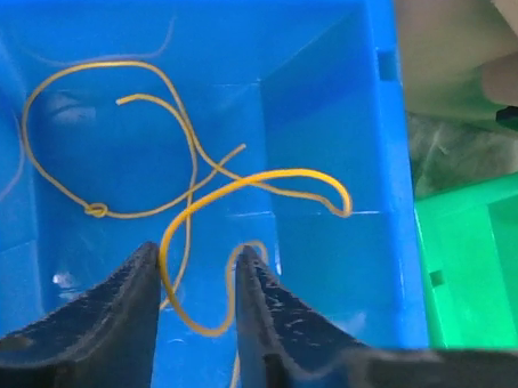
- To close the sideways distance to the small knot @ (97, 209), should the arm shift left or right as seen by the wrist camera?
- Left.
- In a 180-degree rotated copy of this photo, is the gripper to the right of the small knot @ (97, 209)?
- No.
